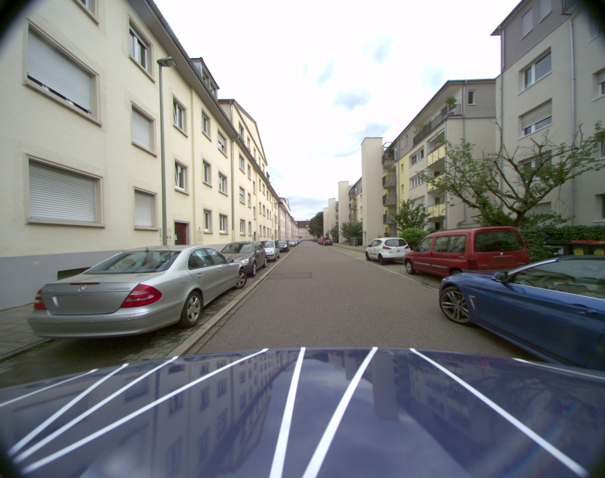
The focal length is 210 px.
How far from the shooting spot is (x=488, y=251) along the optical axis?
626cm

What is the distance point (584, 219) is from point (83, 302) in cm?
1760

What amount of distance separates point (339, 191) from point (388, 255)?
4832cm

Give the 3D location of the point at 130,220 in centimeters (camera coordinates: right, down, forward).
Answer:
(-617, -74, 757)

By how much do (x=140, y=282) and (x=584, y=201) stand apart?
17188 mm

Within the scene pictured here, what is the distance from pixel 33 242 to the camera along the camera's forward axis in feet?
16.0

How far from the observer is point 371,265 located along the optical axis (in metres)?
12.8

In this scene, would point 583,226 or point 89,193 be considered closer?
point 89,193

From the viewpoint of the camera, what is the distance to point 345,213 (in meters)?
55.7

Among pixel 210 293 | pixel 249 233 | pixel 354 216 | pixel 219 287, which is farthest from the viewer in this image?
pixel 354 216

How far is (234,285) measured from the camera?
20.1 feet

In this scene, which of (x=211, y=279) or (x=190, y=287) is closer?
(x=190, y=287)

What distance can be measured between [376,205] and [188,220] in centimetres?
2655

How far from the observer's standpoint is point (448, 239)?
6554 millimetres

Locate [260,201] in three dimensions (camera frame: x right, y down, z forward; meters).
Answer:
(-5.76, -5.41, 28.57)

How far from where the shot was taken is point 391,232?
1293 inches

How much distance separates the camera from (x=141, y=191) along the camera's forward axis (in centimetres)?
814

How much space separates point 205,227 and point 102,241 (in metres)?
7.11

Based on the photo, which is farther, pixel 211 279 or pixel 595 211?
pixel 595 211

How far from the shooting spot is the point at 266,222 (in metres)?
32.3

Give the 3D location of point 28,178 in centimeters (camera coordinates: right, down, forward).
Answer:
(-640, -145, 495)

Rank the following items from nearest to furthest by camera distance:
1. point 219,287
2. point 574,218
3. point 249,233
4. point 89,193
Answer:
1. point 219,287
2. point 89,193
3. point 574,218
4. point 249,233

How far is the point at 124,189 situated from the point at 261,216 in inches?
855
